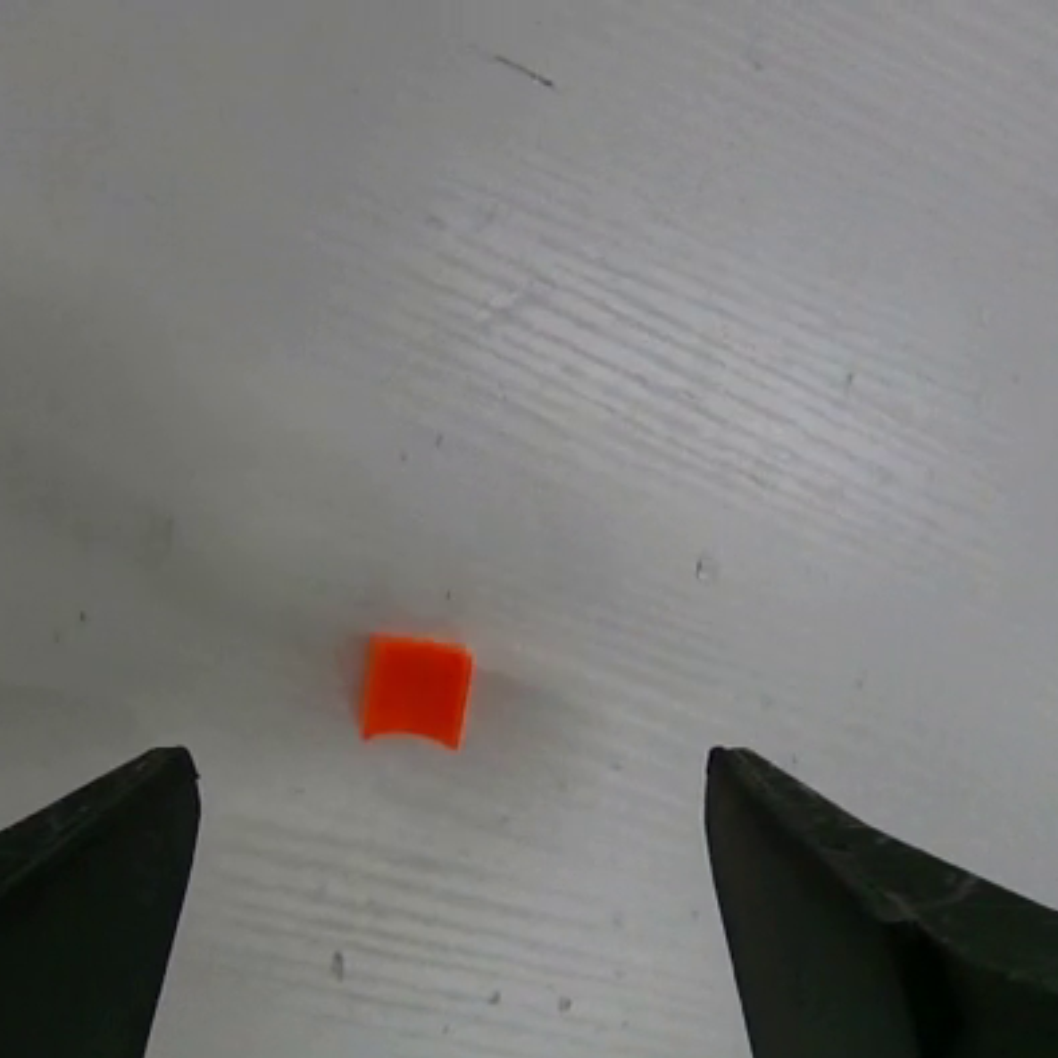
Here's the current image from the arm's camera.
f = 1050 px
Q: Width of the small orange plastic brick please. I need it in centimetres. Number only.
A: 1.8
